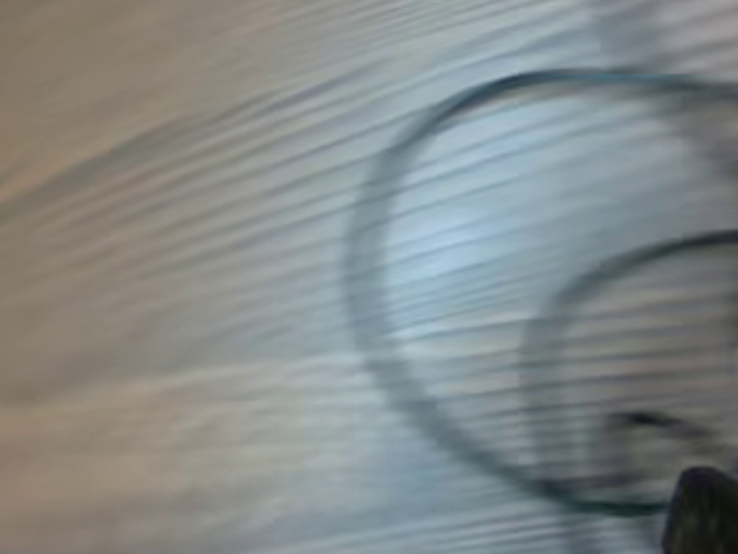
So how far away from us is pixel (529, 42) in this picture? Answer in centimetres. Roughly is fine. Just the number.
36
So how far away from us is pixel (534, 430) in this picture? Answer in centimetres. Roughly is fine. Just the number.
36
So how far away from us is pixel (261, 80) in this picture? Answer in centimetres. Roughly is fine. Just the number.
38
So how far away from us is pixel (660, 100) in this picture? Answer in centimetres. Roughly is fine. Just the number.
35
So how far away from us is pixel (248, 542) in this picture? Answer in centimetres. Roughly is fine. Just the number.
40
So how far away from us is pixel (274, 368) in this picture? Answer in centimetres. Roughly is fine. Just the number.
39
